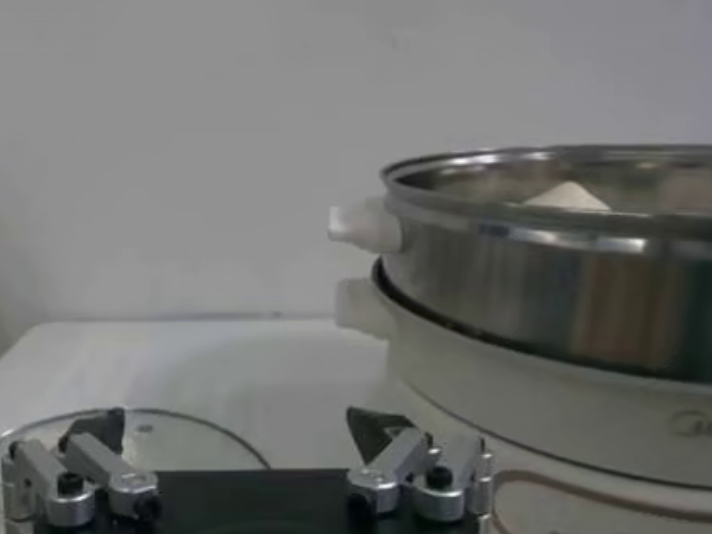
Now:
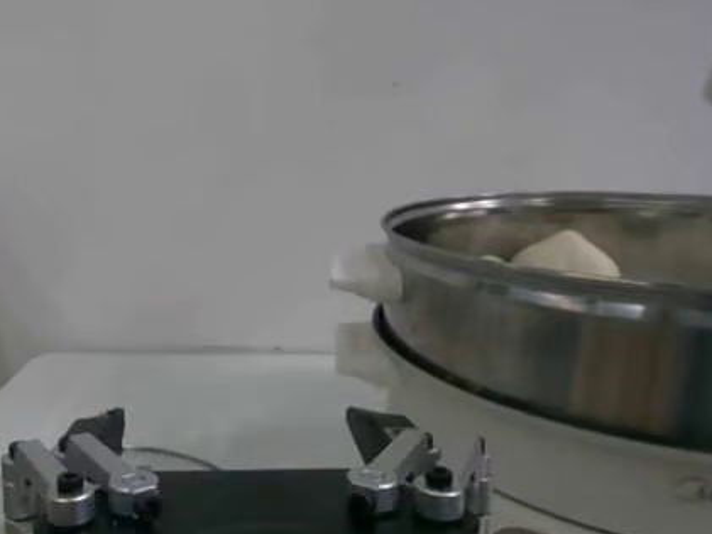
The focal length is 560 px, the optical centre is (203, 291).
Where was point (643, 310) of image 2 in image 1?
[644, 244]
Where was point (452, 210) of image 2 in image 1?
[451, 165]
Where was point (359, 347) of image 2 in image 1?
[359, 301]
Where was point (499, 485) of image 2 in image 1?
[499, 429]
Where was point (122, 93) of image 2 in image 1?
[117, 56]
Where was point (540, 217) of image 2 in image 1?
[540, 171]
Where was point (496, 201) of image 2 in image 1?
[495, 156]
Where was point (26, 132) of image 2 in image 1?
[20, 98]
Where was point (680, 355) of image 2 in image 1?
[681, 289]
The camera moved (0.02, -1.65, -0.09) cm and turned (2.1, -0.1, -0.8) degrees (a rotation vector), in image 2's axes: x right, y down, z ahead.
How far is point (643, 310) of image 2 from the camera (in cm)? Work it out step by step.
Match in image 1: (644, 244)
Lens distortion: small
With the camera's turn undone = (644, 244) rotated by (-2.1, 0.1, 0.8) degrees = (645, 271)
Disparity in y = 271 - 310 = -39 px
Pixels from centre = 271 - 291 = -20 px
Depth = (focal length × move down - pixels from centre × move ahead) / disparity = (560 × (-1.65) - (-20) × (-0.09)) / (-39) = (-924 - 1.8) / (-39) = -925.8 / (-39) = 23.7 cm
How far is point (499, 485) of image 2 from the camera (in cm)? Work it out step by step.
Match in image 1: (499, 429)
Lens distortion: small
With the camera's turn undone = (499, 429) rotated by (-2.1, 0.1, 0.8) degrees = (501, 455)
Disparity in y = 455 - 485 = -30 px
Pixels from centre = 455 - 291 = 164 px
Depth = (focal length × move down - pixels from centre × move ahead) / disparity = (560 × (-1.65) - 164 × (-0.09)) / (-30) = (-924 - (-14.76)) / (-30) = -909.24 / (-30) = 30.3 cm
